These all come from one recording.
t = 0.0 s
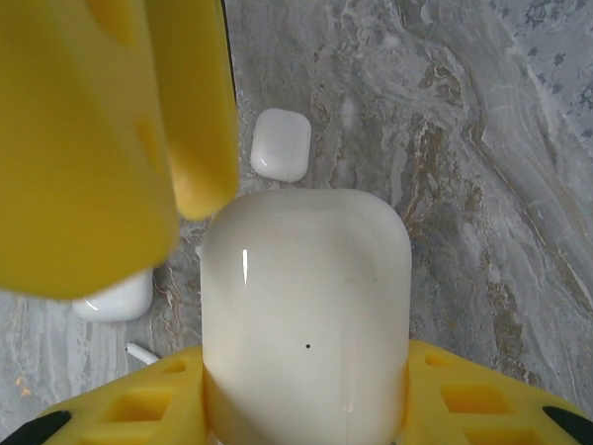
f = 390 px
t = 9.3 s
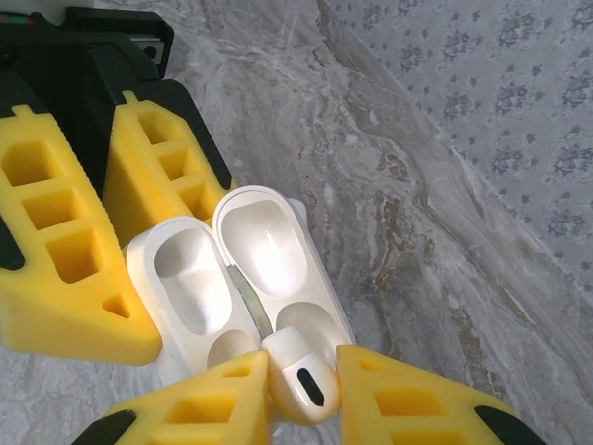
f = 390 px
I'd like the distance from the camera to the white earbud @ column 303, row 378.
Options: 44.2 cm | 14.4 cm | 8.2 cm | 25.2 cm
8.2 cm
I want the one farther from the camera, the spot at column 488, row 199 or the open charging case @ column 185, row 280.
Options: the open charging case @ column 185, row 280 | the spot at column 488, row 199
the spot at column 488, row 199
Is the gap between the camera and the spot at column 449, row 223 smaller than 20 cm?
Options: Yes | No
No
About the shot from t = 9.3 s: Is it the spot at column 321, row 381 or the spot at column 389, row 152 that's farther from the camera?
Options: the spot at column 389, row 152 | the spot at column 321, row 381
the spot at column 389, row 152
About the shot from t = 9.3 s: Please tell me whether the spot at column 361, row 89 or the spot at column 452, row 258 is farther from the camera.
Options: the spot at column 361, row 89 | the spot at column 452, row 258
the spot at column 361, row 89
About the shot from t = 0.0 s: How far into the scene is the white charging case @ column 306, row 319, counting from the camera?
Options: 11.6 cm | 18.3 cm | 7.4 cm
7.4 cm
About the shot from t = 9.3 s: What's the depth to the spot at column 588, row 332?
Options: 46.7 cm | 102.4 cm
46.7 cm
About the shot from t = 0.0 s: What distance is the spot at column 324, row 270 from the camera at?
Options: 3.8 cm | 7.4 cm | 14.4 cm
7.4 cm
